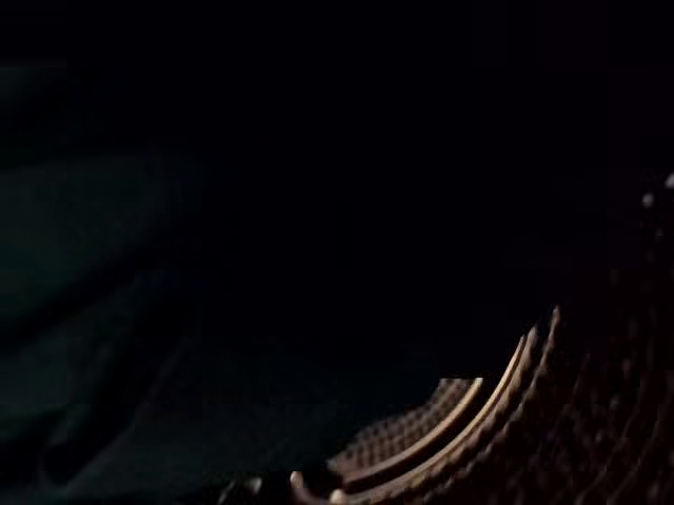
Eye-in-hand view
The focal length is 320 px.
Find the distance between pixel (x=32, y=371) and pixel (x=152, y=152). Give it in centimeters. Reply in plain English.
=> Somewhere around 4.6 centimetres.
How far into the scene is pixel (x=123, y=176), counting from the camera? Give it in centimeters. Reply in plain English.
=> 6.0 centimetres, roughly.
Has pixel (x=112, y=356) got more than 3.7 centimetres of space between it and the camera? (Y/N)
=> Y
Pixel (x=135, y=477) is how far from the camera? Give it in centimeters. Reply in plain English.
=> The camera is 6.3 centimetres from pixel (x=135, y=477).
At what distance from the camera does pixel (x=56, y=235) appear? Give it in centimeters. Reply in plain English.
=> Close to 5.6 centimetres.
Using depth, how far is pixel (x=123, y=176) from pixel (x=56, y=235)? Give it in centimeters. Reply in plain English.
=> About 1.5 centimetres apart.
